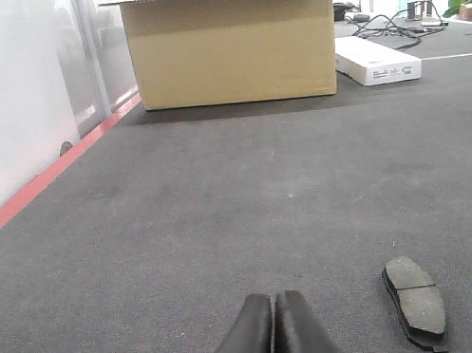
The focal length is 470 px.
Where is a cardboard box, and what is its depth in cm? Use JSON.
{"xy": [200, 52], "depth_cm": 104.3}
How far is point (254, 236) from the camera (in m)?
0.504
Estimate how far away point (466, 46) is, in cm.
149.3
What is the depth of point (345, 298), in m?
0.393
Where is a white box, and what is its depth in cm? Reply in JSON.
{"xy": [371, 64], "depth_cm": 112.5}
